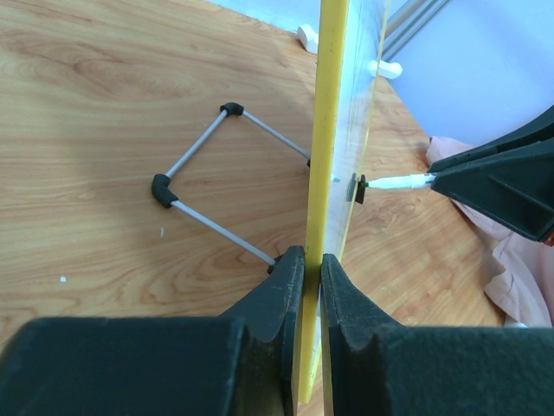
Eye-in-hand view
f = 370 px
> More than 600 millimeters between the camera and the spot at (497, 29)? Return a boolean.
true
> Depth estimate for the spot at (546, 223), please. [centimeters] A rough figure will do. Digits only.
22
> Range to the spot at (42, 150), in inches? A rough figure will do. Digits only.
9
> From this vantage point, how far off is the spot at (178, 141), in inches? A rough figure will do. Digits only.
12
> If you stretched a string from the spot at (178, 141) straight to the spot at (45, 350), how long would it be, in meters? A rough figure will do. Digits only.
0.28
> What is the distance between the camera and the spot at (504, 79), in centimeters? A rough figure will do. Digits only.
72
